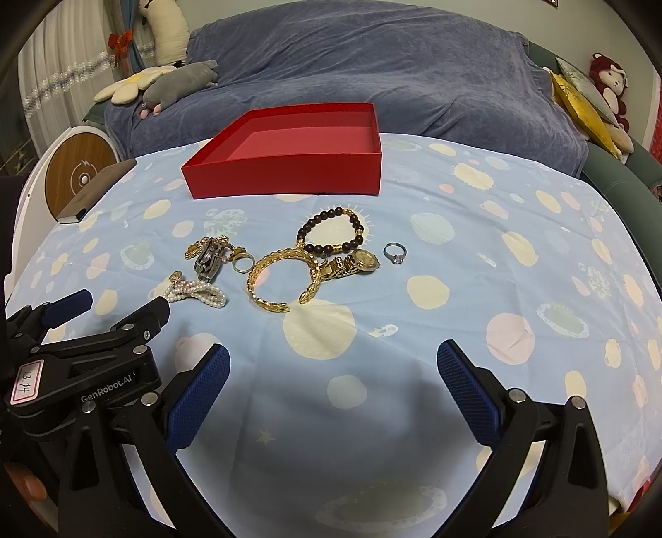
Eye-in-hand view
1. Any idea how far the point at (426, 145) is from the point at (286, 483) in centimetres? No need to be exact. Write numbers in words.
forty-six centimetres
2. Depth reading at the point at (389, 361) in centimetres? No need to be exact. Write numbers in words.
sixteen centimetres
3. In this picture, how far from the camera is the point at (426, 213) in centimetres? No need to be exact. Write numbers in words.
twenty-five centimetres
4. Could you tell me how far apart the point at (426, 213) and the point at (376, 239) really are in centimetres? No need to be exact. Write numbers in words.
seven centimetres
